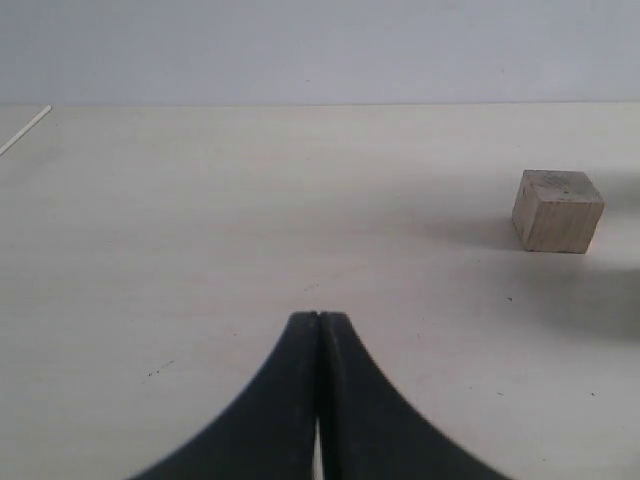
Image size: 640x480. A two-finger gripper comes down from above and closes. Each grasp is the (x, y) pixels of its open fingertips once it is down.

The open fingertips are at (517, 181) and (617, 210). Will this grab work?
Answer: No

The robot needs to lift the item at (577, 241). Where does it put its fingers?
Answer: [[499, 217], [608, 215]]

